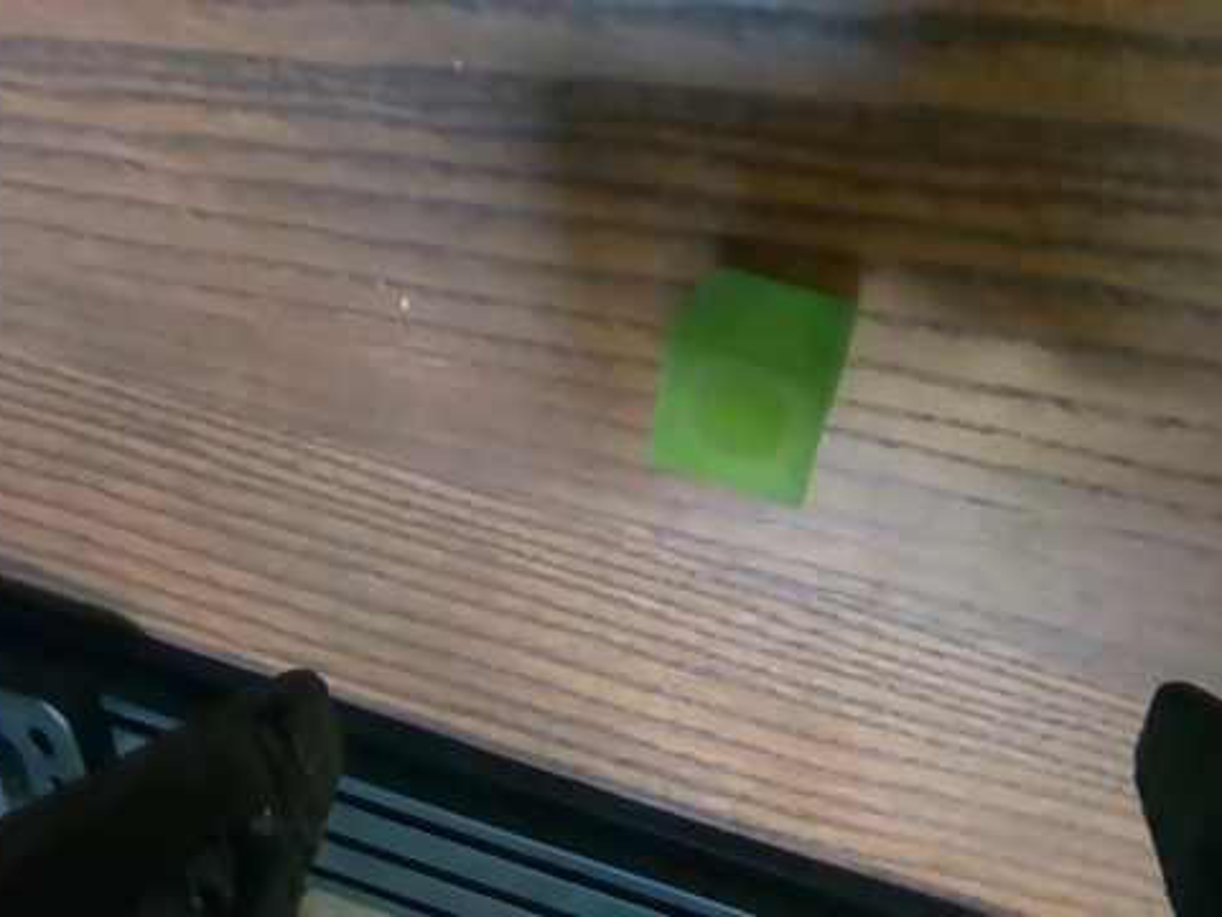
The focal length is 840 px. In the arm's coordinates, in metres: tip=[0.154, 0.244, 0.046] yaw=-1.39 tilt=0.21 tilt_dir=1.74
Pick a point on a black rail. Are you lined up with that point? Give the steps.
Black rail: at (431, 841)
Going straight down, the gripper lands at: (814, 467)
Error right in the image: about -0.097 m
Error up in the image: about -0.127 m
Image right, in the arm's axes = (cos(yaw), sin(yaw)) = (cos(-1.39), sin(-1.39)) = (0.180, -0.984)
Image up, in the arm's axes = (-sin(yaw), cos(yaw)) = (0.984, 0.180)
Move = error right * image right + error up * image up = -0.097 * (0.180, -0.984) + (-0.127) * (0.984, 0.180) = (-0.142, 0.073) m
Target = tip + move = (0.154, 0.244) + (-0.142, 0.073) = (0.012, 0.317) m
Distance to move = sqrt((-0.142)^2 + 0.073^2) = 0.160 m
Lined up (within 0.02 m)? 0.160 >= 0.02, so no
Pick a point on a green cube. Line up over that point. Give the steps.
Green cube: at (749, 385)
Going straight down, the gripper lands at: (814, 467)
Error right in the image: about -0.007 m
Error up in the image: about 0.027 m
Image right, in the arm's axes = (cos(yaw), sin(yaw)) = (cos(-1.39), sin(-1.39)) = (0.180, -0.984)
Image up, in the arm's axes = (-sin(yaw), cos(yaw)) = (0.984, 0.180)
Move = error right * image right + error up * image up = -0.007 * (0.180, -0.984) + 0.027 * (0.984, 0.180) = (0.025, 0.012) m
Target = tip + move = (0.154, 0.244) + (0.025, 0.012) = (0.179, 0.256) m
Distance to move = sqrt(0.025^2 + 0.012^2) = 0.028 m
Lined up to begin with (within 0.02 m)? 0.028 >= 0.02, so no
